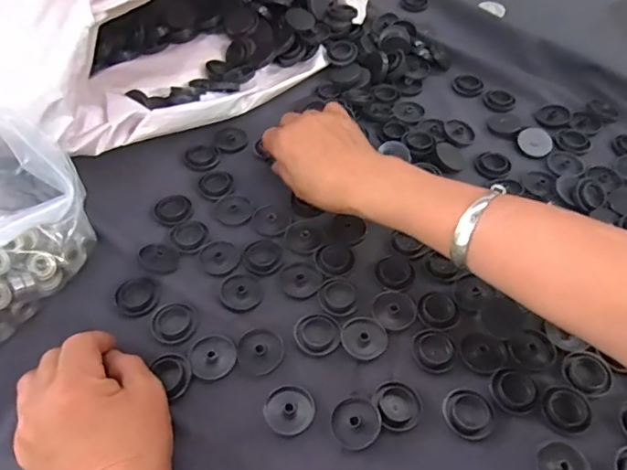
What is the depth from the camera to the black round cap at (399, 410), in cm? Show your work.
Opposite edges: (396, 381), (396, 432)
Actual size parallel to the image plane ≈ 3.4 cm
Size in the image = 432 − 381 = 51 px
Focal length ≈ 530 px
Distance from the camera = focal length × actual size ÷ size in the image = 530 × 3.4 ÷ 51 = 35.3 cm
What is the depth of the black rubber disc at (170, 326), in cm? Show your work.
Opposite edges: (151, 324), (194, 324)
Actual size parallel to the image plane ≈ 3.2 cm
Size in the image = 194 − 151 = 43 px
Distance from the camera = focal length × actual size ÷ size in the image = 530 × 3.2 ÷ 43 = 39.4 cm
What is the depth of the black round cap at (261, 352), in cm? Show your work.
Opposite edges: (237, 352), (284, 352)
Actual size parallel to the image plane ≈ 3.4 cm
Size in the image = 284 − 237 = 47 px
Distance from the camera = focal length × actual size ÷ size in the image = 530 × 3.4 ÷ 47 = 38.3 cm
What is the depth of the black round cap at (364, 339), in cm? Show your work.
Opposite edges: (340, 338), (388, 338)
Actual size parallel to the image plane ≈ 3.5 cm
Size in the image = 388 − 340 = 48 px
Distance from the camera = focal length × actual size ÷ size in the image = 530 × 3.5 ÷ 48 = 38.6 cm
